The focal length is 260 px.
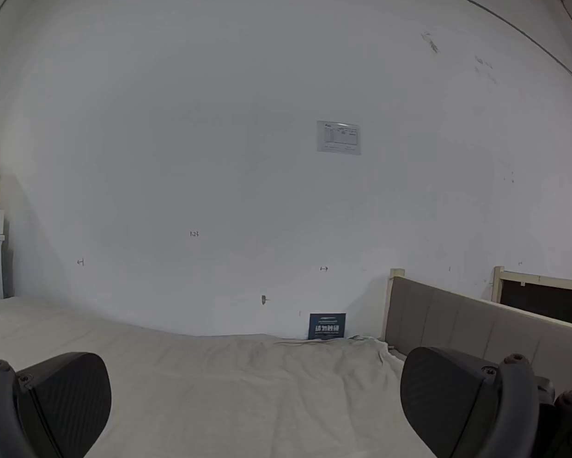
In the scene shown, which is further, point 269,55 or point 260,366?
point 269,55

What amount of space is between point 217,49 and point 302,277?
4.227 feet

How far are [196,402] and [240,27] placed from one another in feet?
5.704

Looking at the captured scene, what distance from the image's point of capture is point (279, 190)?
1209mm

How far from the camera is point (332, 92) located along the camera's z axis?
1248 mm

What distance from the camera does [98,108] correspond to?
1.111 meters

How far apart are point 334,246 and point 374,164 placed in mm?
462

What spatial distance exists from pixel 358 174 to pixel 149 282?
1.151m

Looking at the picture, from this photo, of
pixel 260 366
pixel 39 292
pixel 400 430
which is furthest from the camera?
pixel 39 292

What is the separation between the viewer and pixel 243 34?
1.203m

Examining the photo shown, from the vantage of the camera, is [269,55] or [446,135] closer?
[269,55]

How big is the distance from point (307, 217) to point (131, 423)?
1043 mm

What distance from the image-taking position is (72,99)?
3.570ft

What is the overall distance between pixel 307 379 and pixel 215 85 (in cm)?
136.0

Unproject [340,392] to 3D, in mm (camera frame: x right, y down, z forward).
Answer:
(171, 483, 681)

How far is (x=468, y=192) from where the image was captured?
1323mm

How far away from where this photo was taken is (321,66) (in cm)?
124.6

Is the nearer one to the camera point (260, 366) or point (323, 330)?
point (260, 366)

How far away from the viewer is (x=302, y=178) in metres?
1.222

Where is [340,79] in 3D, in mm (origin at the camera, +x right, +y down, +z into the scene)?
(311, -796, 1256)

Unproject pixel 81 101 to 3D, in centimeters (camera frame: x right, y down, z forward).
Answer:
(-118.4, -75.2, 109.6)

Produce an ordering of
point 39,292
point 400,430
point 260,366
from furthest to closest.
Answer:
point 39,292, point 260,366, point 400,430

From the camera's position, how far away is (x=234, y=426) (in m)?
0.508
